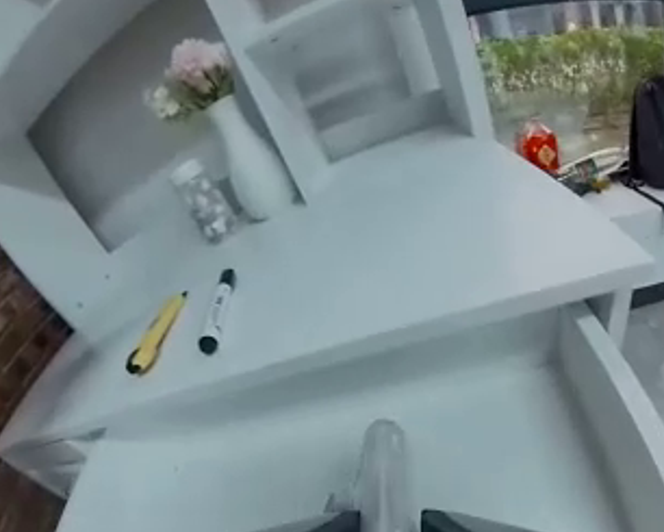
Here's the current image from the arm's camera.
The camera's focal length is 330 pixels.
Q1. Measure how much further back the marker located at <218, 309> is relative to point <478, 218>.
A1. Roughly 0.051 m.

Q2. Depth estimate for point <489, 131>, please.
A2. Depth: 0.443 m.

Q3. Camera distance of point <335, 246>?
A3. Approximately 0.334 m.

